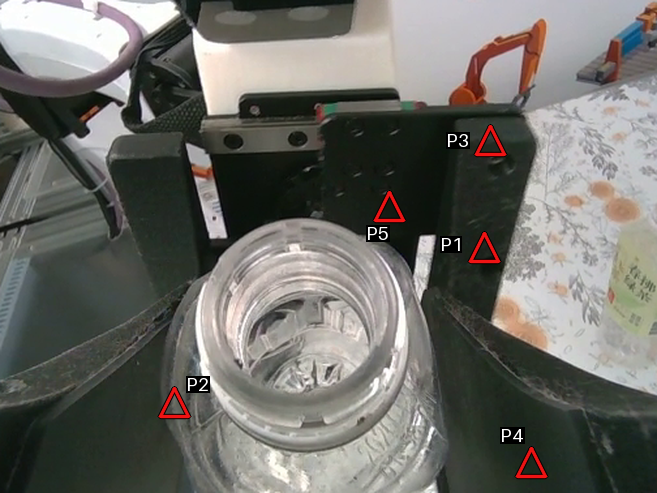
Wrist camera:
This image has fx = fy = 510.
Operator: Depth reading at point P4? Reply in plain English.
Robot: 7.5 centimeters or so.
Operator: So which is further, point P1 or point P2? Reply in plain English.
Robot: Point P1, I'd say.
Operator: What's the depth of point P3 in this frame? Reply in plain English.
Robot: I'd say 13.6 centimeters.
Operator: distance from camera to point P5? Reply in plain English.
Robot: Point P5 sits about 15.5 centimeters away.
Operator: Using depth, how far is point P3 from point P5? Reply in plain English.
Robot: That's roughly 3.5 centimeters.
